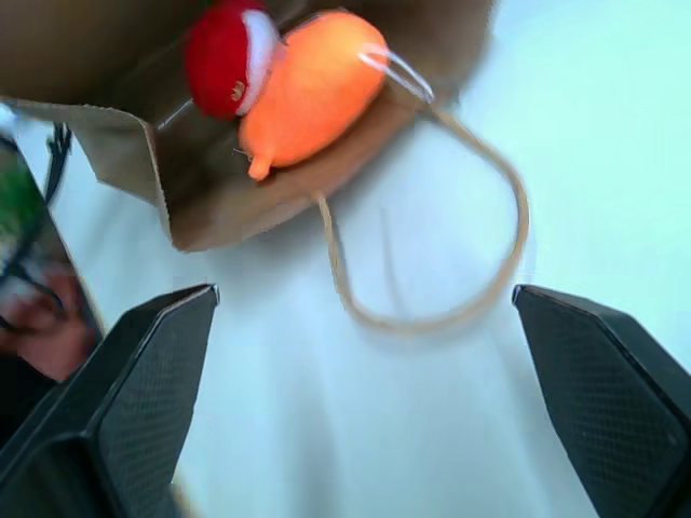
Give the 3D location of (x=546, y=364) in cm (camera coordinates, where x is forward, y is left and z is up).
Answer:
(8.8, -4.3, -2.2)

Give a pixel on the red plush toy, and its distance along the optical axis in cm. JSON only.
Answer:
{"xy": [226, 56], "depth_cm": 19.0}

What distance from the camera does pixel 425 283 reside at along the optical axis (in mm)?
169

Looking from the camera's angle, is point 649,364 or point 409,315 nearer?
point 649,364

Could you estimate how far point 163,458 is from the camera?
7.0cm

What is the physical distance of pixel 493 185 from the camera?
0.173 m

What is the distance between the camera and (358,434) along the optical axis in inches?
6.20

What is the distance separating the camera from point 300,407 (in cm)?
17.3

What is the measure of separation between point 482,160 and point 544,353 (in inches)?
4.38

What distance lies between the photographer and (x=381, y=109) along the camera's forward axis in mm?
207

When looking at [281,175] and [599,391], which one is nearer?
[599,391]

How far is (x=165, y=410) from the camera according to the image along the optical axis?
0.231 feet

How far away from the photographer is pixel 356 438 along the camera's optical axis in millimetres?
157

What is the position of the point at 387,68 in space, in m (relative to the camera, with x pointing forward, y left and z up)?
(0.199, -0.022, 0.089)

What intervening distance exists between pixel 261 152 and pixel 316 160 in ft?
0.087

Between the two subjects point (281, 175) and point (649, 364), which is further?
point (281, 175)

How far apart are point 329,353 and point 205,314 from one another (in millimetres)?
91

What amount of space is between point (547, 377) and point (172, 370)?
0.073 meters
